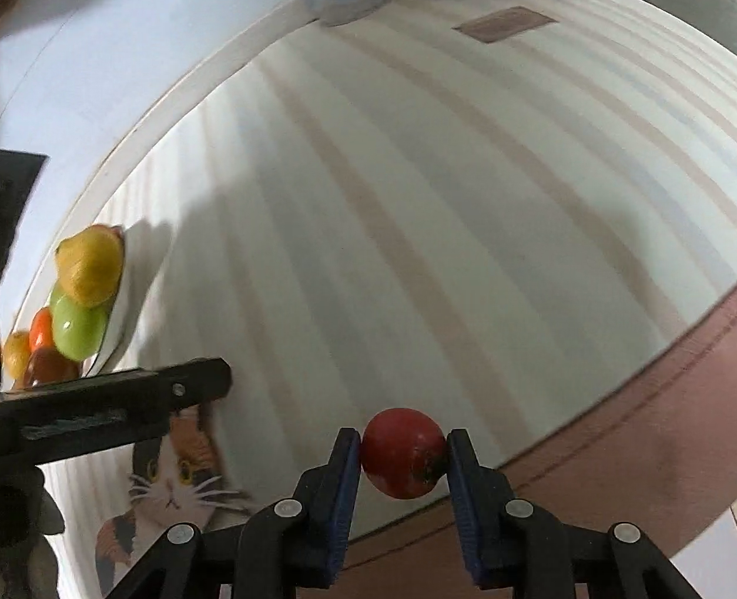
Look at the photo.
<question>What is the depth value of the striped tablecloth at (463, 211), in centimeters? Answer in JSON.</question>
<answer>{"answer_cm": 15.8}</answer>
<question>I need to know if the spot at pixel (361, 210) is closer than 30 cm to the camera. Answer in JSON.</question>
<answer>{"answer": true}</answer>
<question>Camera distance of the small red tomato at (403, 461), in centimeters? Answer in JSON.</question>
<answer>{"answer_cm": 9.5}</answer>
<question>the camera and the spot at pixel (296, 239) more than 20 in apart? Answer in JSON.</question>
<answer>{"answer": false}</answer>
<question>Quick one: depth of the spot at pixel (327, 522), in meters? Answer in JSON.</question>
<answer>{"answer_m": 0.065}</answer>
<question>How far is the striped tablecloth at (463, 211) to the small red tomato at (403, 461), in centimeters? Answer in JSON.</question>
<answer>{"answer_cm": 11.2}</answer>
